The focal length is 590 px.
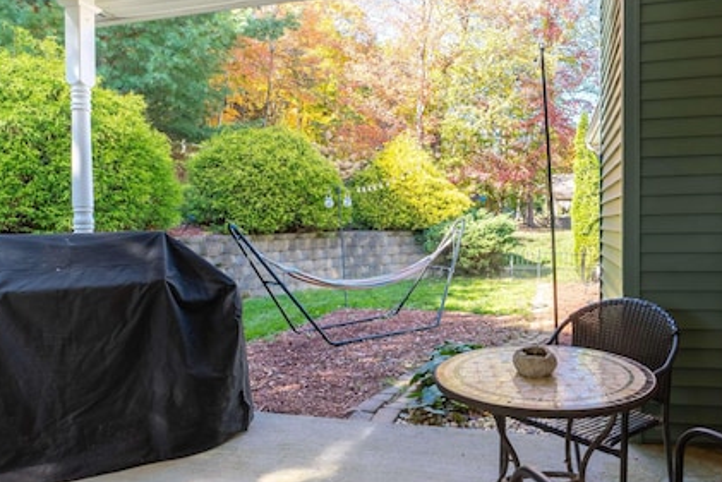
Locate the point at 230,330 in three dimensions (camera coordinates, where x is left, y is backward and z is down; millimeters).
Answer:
(612, -2840, 428)

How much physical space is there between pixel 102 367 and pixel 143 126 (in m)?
4.11

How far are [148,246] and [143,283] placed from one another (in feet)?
0.86

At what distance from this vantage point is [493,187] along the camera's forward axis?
1171 centimetres

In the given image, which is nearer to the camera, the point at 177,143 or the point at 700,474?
the point at 700,474

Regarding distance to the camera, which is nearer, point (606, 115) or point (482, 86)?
point (606, 115)

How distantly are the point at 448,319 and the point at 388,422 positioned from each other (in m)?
3.37

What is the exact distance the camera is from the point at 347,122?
12.2m

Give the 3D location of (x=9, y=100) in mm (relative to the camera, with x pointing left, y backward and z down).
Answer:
(2885, -5274, -1142)

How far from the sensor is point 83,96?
13.3ft

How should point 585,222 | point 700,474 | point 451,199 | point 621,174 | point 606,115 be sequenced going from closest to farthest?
point 700,474 → point 621,174 → point 606,115 → point 585,222 → point 451,199

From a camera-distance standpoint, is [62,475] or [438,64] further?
[438,64]

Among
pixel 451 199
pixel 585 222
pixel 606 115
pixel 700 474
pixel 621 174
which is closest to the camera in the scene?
pixel 700 474

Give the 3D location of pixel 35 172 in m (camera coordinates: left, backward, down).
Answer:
(2.69, -5.23, -0.55)

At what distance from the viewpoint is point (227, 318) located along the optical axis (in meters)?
2.85

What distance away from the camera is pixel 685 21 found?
2.60 metres

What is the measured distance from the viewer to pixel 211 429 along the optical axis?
278 centimetres

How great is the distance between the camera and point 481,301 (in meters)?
7.67

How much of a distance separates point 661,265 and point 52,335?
104 inches

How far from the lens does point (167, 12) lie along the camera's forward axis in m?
4.32

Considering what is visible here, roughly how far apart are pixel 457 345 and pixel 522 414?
3.17 m

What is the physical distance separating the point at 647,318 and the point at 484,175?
31.3ft

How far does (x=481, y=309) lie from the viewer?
22.9 ft
